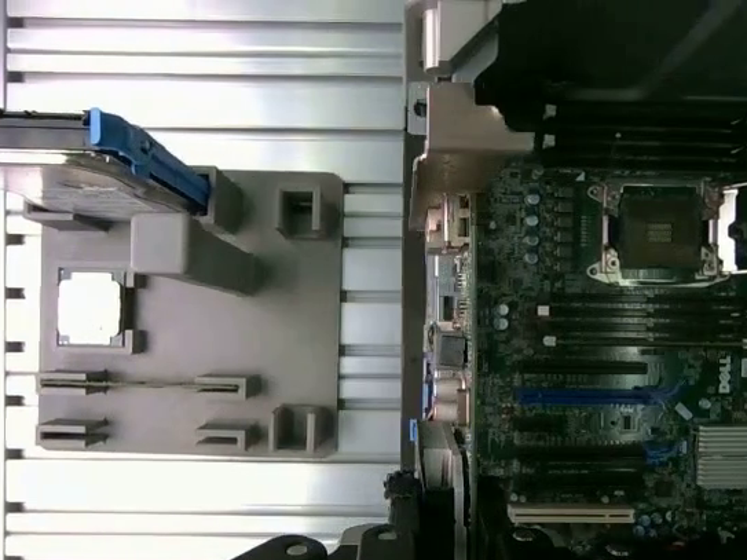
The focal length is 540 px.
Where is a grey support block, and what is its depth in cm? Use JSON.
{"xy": [171, 246], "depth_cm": 25.2}
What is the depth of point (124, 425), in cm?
39.1
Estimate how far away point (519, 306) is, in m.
0.379
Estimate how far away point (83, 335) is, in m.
0.377
